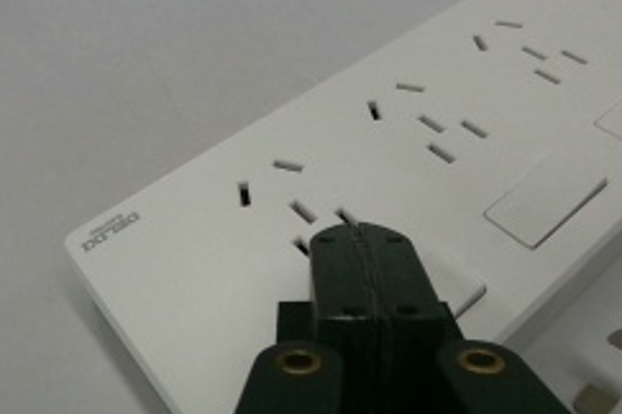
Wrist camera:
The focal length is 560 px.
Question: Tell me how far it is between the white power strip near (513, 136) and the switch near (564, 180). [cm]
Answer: The white power strip near (513, 136) and the switch near (564, 180) are 1.8 cm apart.

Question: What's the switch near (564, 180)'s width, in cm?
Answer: The estimated width of the switch near (564, 180) is 1.4 cm.

